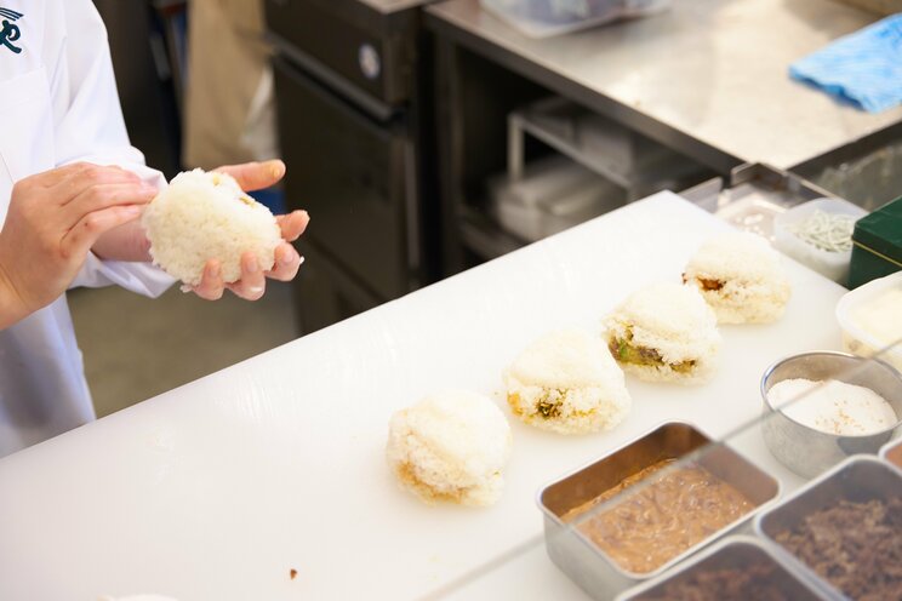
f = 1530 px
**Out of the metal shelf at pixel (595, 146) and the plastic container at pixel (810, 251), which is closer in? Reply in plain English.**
Of the metal shelf at pixel (595, 146) and the plastic container at pixel (810, 251), the lower depth value goes to the plastic container.

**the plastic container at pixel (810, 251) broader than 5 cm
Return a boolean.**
true

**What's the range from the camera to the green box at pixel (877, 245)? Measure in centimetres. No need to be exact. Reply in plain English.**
Along the camera's viewing axis, the green box at pixel (877, 245) is 136 cm out.

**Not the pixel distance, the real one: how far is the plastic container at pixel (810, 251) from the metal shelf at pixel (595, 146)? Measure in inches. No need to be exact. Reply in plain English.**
A string stretched from the plastic container at pixel (810, 251) to the metal shelf at pixel (595, 146) would measure 24 in.

